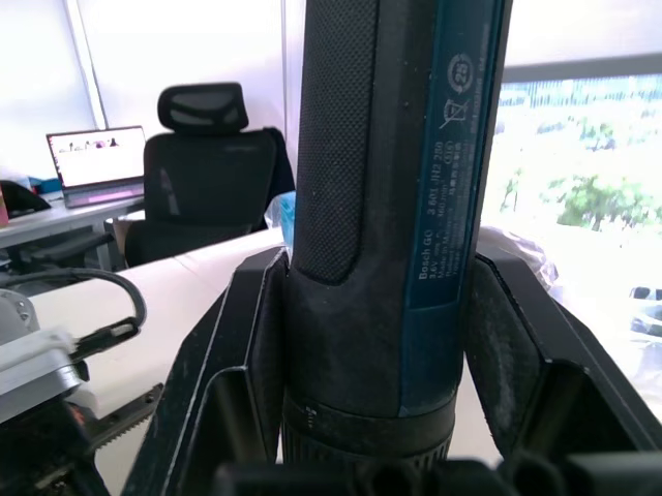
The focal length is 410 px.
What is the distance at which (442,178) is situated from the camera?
6.7cm

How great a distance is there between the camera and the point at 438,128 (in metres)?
0.064

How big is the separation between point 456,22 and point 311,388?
6.9cm

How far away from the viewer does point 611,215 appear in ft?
2.293

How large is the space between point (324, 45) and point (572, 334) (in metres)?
0.061

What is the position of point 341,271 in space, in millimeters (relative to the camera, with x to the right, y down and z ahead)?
(2, 5, 73)

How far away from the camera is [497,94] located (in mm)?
69

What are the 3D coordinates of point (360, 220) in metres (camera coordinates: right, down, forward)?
(0.005, -0.004, 0.069)

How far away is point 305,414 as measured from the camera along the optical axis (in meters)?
0.083

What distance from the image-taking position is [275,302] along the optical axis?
0.080 m

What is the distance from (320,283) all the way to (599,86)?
0.797 metres

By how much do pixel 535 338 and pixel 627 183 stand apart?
2.559ft

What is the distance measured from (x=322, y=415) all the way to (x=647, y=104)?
0.792m

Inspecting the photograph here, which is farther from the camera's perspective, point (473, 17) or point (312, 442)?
point (312, 442)

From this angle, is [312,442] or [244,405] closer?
[244,405]

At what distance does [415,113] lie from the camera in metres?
0.063

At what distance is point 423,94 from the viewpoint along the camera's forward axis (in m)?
0.063

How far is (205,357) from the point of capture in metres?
0.062

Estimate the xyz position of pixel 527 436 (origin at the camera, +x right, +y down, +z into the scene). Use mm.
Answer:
(31, 30, 63)

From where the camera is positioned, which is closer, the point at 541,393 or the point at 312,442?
the point at 541,393
